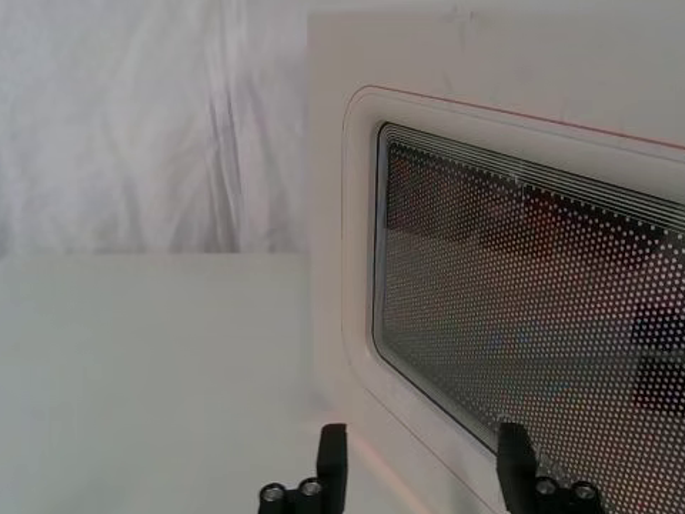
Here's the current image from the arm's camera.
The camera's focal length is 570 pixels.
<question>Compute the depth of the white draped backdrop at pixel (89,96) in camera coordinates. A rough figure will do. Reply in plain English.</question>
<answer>The depth is 26 inches.</answer>
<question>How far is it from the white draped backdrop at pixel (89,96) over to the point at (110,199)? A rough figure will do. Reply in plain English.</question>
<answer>Around 5 inches.</answer>
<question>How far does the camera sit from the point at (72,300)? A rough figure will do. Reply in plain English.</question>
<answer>I'd estimate 22 inches.</answer>
